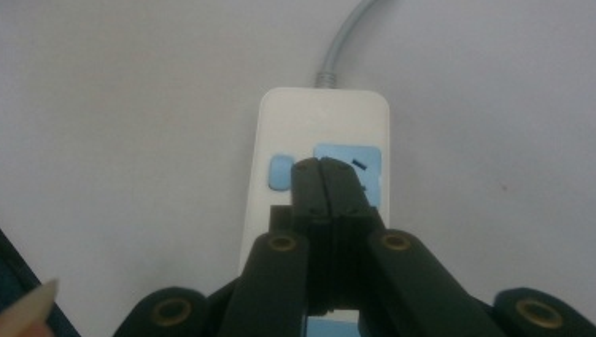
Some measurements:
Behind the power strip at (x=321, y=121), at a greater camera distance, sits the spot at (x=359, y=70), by 4.0 centimeters.
